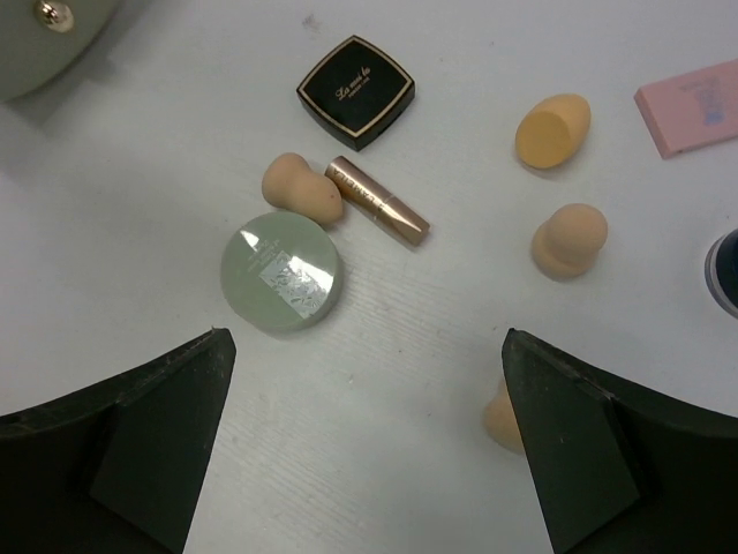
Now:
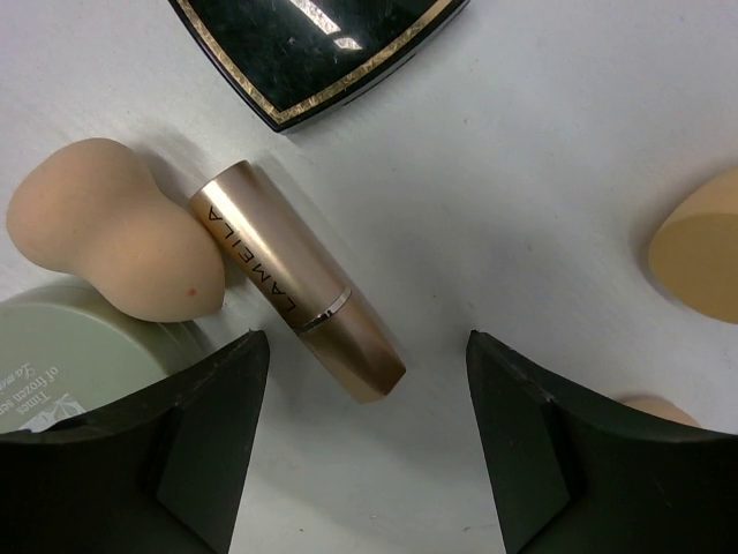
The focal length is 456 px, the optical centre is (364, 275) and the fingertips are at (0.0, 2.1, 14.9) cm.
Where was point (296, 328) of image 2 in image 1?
[372, 213]
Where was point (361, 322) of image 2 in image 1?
[396, 209]
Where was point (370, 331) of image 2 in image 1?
[401, 213]
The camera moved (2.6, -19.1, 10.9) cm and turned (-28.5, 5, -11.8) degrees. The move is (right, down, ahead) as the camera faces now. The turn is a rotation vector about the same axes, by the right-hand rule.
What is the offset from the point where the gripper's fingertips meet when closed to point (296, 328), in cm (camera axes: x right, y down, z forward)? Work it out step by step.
In image 1: (372, 213)
Lens distortion: small
With the camera's turn undone = (372, 213) rotated by (28.5, -5, 11.8) degrees = (372, -58)
Parallax in y = -58 - 328 = -386 px
Pixels from centre = -58 - 275 = -333 px
Depth = (focal length * move down - pixels from centre * move ahead) / parallax = (456 * (-19.1) - (-333) * 10.9) / (-386) = (-8709.6 - (-3629.7)) / (-386) = -5079.9 / (-386) = 13.2 cm
Right of the camera = (x - centre x) * depth / focal length = (296 - 364) * 13.2 / 456 = -2.0 cm
Down from the camera = (y - centre y) * depth / focal length = (328 - 275) * 13.2 / 456 = 1.5 cm
Offset = (right, down, depth) - fingertips = (-2.0, 1.5, 13.2) - (0.0, 2.1, 14.9) = (-2.0, -0.6, -1.7) cm
Between the fingers? maybe
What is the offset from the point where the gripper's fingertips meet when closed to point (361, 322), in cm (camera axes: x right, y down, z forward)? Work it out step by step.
In image 1: (396, 209)
Lens distortion: small
With the camera's turn undone = (396, 209) rotated by (28.5, -5, 11.8) degrees = (401, -56)
Parallax in y = -56 - 322 = -378 px
Pixels from centre = -56 - 275 = -331 px
Depth = (focal length * move down - pixels from centre * move ahead) / parallax = (456 * (-19.1) - (-331) * 10.9) / (-378) = (-8709.6 - (-3607.9)) / (-378) = -5101.7 / (-378) = 13.5 cm
Right of the camera = (x - centre x) * depth / focal length = (361 - 364) * 13.5 / 456 = -0.1 cm
Down from the camera = (y - centre y) * depth / focal length = (322 - 275) * 13.5 / 456 = 1.4 cm
Offset = (right, down, depth) - fingertips = (-0.1, 1.4, 13.5) - (0.0, 2.1, 14.9) = (-0.1, -0.7, -1.4) cm
Between the fingers? maybe
